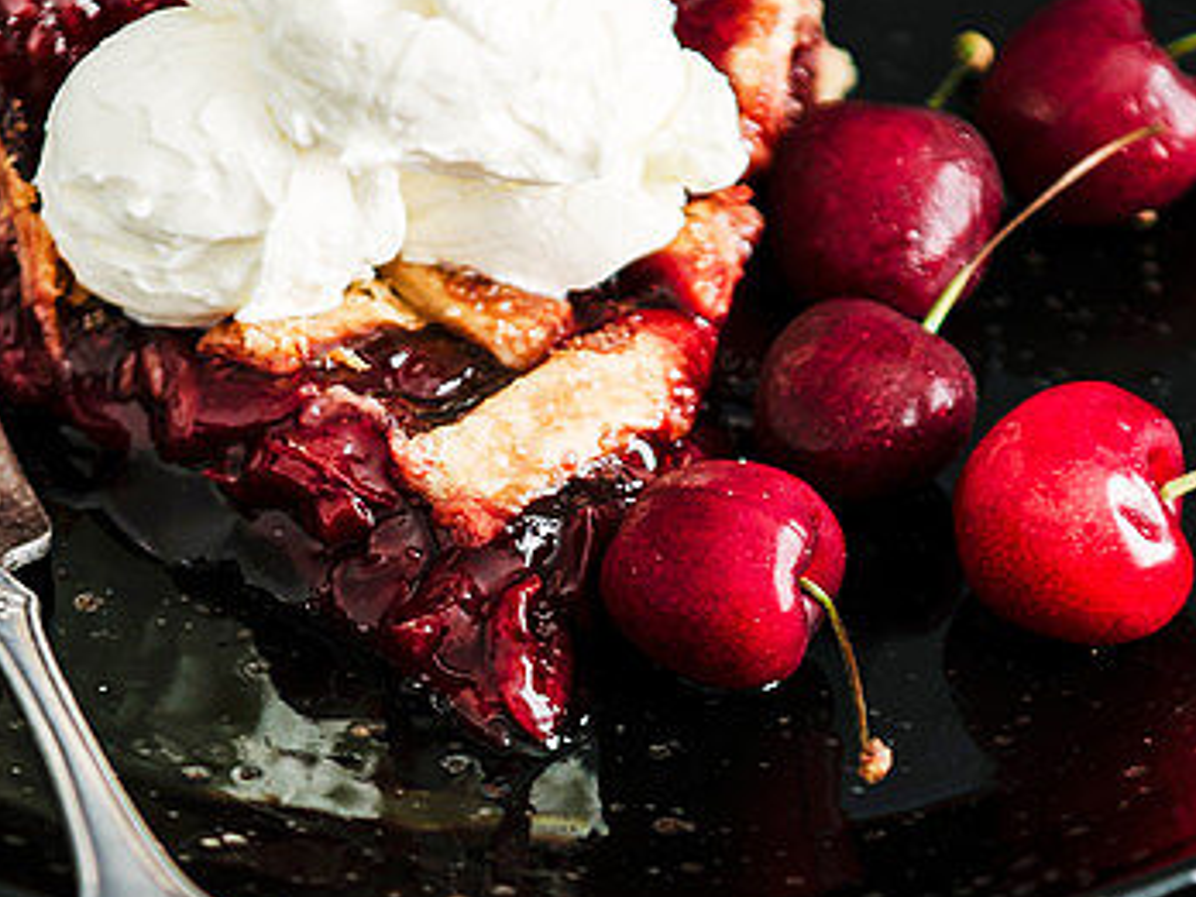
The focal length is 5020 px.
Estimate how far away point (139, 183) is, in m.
0.53
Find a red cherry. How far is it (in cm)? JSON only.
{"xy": [1098, 506], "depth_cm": 50.6}
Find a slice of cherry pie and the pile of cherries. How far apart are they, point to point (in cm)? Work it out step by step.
Slice of cherry pie: pixel (421, 362), depth: about 53.7 cm
Pile of cherries: pixel (919, 386), depth: about 52.9 cm
Difference across the image: about 5.3 cm
Depth difference = 53.7 - 52.9 = 0.8 cm
Distance = sqrt(difference across the image^2 + depth difference^2) = sqrt(5.3^2 + 0.8^2) = 5.4 cm
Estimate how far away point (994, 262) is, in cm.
56.9
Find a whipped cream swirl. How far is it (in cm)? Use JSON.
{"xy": [376, 111], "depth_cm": 52.7}
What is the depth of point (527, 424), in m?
0.53
